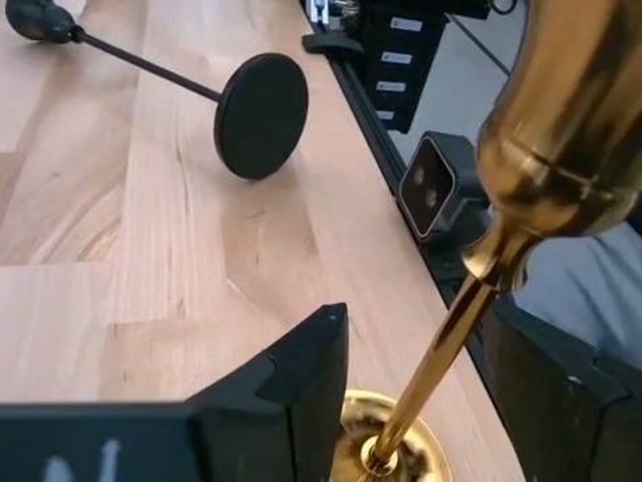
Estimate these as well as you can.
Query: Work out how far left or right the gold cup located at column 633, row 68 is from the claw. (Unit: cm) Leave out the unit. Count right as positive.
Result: 1.9
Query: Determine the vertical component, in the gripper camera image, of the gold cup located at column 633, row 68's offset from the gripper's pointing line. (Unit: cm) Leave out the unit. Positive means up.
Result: 5.7
